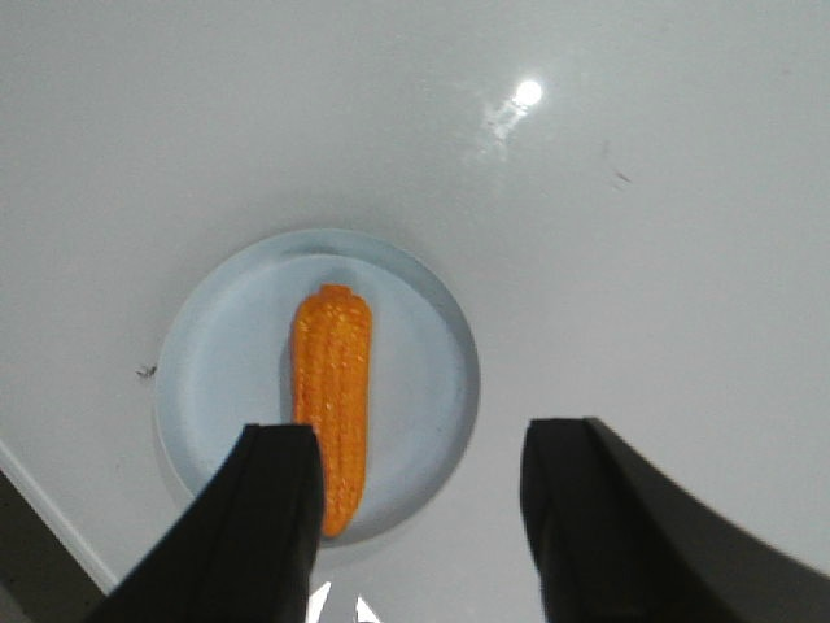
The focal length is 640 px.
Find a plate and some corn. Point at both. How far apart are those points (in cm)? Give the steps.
Plate: pixel (223, 377), depth ≈ 37.5 cm
Corn: pixel (332, 321), depth ≈ 34.5 cm
Gap across the image ≈ 7.5 cm
Depth gap = 37.5 - 34.5 = 3.0 cm
Straight-line distance = √(gap across the image² + depth gap²) = √(7.5² + 3.0²) = 8.1 cm
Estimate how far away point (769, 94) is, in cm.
42.1
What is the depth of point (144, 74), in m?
0.396
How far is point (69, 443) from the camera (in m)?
0.368
